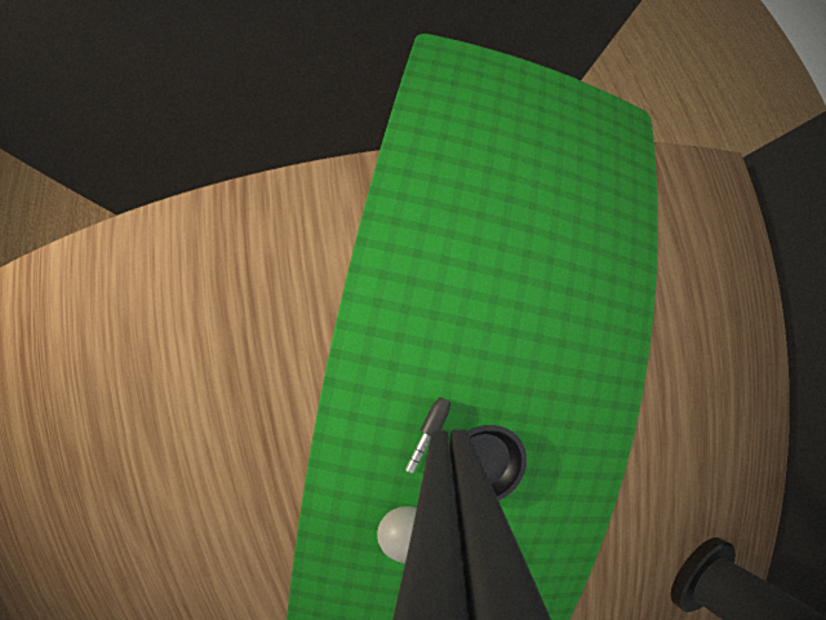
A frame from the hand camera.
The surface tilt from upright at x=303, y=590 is 90 degrees.
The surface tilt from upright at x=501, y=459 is 89 degrees.
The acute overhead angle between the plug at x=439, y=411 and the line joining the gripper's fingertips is 62 degrees.
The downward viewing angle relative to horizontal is 83 degrees.
